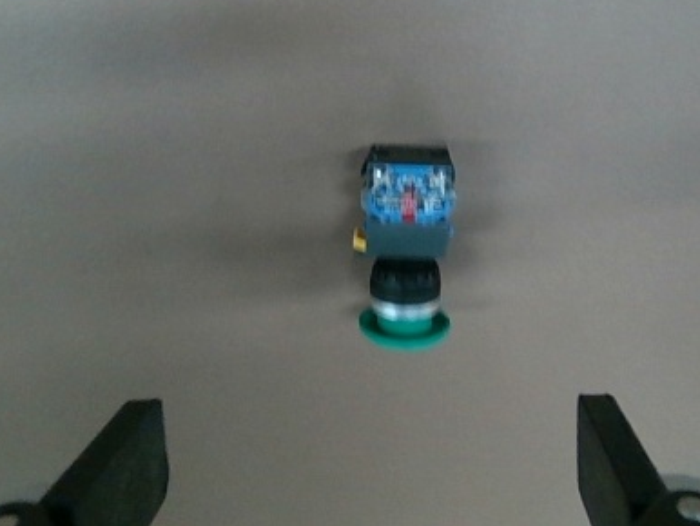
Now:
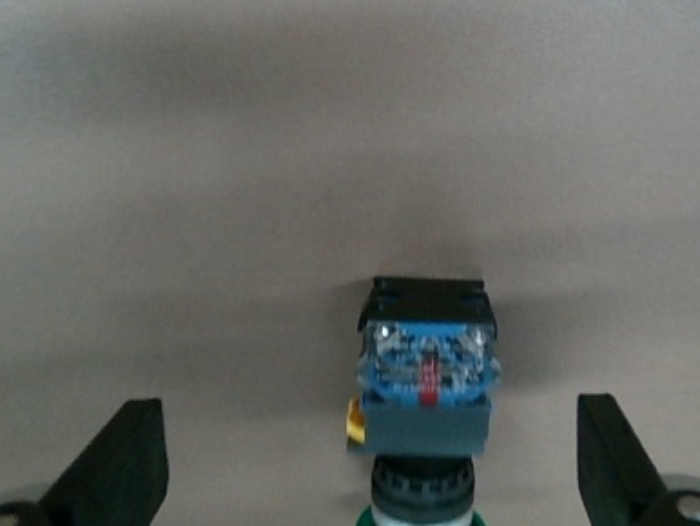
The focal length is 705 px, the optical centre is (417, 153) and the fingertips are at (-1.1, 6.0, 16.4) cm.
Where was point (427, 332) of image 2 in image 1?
[407, 171]
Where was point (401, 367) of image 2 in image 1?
[390, 196]
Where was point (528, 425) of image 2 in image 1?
[479, 251]
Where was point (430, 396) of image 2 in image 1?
[410, 216]
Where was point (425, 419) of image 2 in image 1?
[406, 233]
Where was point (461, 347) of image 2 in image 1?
[430, 182]
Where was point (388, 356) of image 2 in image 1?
[381, 189]
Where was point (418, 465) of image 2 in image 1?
[401, 264]
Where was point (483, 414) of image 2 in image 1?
[445, 229]
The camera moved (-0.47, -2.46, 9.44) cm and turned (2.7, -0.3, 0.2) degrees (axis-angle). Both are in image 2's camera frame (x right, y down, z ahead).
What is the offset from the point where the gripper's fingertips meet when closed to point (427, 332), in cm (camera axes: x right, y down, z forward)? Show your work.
Match in image 1: (407, 171)
Lens distortion: small
With the camera's turn undone = (407, 171) rotated by (-2.7, 0.3, -0.2) degrees = (411, 204)
Shift in y = 204 - 332 = -128 px
Pixels from centre = 204 - 153 = 51 px
Depth = (focal length · move down - pixels from centre · move ahead) / shift = (705 · (-2.46) - 51 · 9.44) / (-128) = (-1734.3 - 481.44) / (-128) = -2215.74 / (-128) = 17.3 cm
Right of the camera = (x - centre x) · depth / focal length = (427 - 417) · 17.3 / 705 = 0.2 cm
Down from the camera = (y - centre y) · depth / focal length = (332 - 153) · 17.3 / 705 = 4.4 cm
Offset = (right, down, depth) - fingertips = (0.2, 4.4, 17.3) - (-1.1, 6.0, 16.4) = (1.3, -1.6, 0.9) cm
Is that point where the fingertips would close? maybe
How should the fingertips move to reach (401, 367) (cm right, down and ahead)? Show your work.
Match in image 1: (390, 196)
Lens distortion: small
With the camera's turn undone = (390, 196) rotated by (-2.7, 0.3, -0.2) degrees = (394, 230)
Shift in y = 230 - 367 = -137 px
Pixels from centre = 230 - 153 = 77 px
Depth = (focal length · move down - pixels from centre · move ahead) / shift = (705 · (-2.46) - 77 · 9.44) / (-137) = (-1734.3 - 726.88) / (-137) = -2461.18 / (-137) = 18.0 cm
Right of the camera = (x - centre x) · depth / focal length = (401 - 417) · 18.0 / 705 = -0.4 cm
Down from the camera = (y - centre y) · depth / focal length = (367 - 153) · 18.0 / 705 = 5.5 cm
Offset = (right, down, depth) - fingertips = (-0.4, 5.5, 18.0) - (-1.1, 6.0, 16.4) = (0.7, -0.5, 1.6) cm
Is that point where the fingertips would close? no
